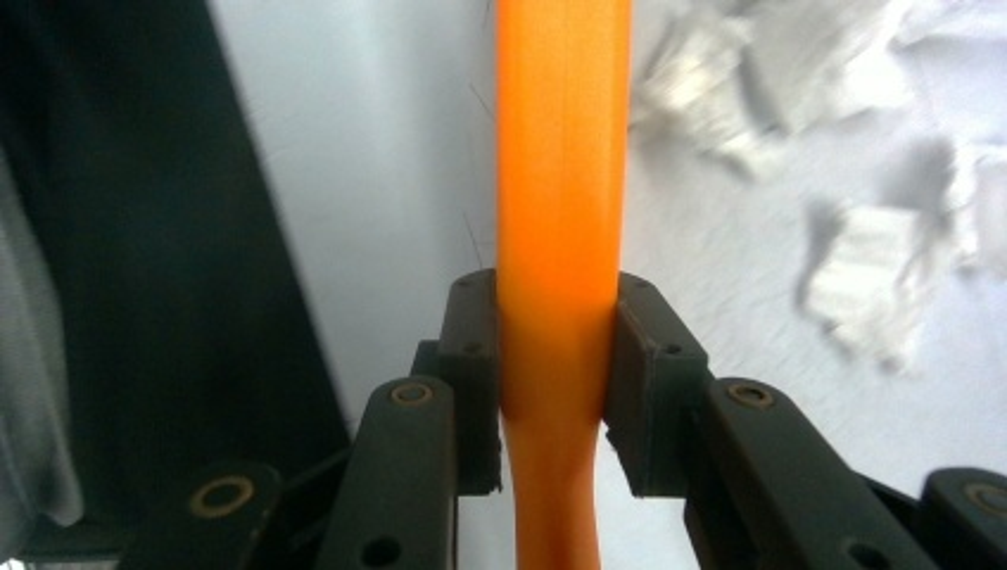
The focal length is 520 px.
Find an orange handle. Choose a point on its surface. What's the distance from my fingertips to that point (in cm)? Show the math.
Where the fingertips would meet: pixel (543, 324), depth ~ 11.2 cm
Orange handle: pixel (564, 36), depth ~ 8.0 cm
Ahead = object depth - fingertip depth = 8.0 - 11.2 = -3.2 cm
Right of the fingertips ~ 0.1 cm
Down from the fingertips ~ -4.7 cm
Total distance = sqrt(ahead**2 + right**2 + down**2) = sqrt((-3.2)**2 + 0.1**2 + (-4.7)**2) = 5.7 cm
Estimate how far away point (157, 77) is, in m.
0.18
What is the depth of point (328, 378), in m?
0.19
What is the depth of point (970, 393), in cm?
16.3
